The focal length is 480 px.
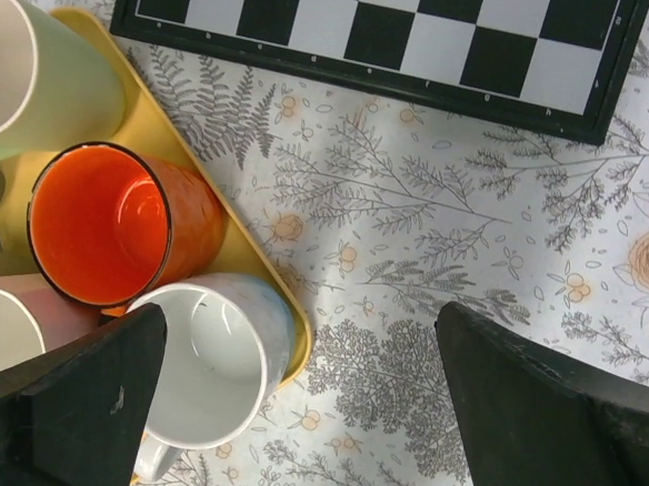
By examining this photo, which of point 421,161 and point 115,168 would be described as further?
point 421,161

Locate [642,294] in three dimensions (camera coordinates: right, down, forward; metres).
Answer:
(0.194, 0.032, 0.299)

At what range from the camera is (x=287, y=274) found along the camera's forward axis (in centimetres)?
32.8

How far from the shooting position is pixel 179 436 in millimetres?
248

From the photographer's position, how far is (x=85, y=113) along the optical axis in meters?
0.29

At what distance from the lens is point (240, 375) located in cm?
31.8

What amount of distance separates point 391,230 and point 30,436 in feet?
0.86

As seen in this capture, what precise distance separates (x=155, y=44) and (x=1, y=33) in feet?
0.32

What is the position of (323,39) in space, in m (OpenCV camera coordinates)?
(-0.001, -0.125, 0.299)

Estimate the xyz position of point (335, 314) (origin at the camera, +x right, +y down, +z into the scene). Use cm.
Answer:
(0.7, 4.8, 32.5)

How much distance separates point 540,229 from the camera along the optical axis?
305 millimetres

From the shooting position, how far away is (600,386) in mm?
82

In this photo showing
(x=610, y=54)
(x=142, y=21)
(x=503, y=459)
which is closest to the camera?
(x=503, y=459)

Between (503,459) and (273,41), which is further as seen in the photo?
(273,41)

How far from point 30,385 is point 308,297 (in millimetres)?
251

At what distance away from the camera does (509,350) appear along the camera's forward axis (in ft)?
0.34

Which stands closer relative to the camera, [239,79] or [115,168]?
[115,168]

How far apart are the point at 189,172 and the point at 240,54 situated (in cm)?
8.2

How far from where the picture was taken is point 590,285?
30.2 cm

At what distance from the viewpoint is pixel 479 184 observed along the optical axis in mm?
309

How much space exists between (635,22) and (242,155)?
0.24m

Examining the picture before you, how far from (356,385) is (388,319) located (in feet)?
0.17

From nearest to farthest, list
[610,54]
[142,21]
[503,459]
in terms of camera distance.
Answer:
[503,459], [610,54], [142,21]
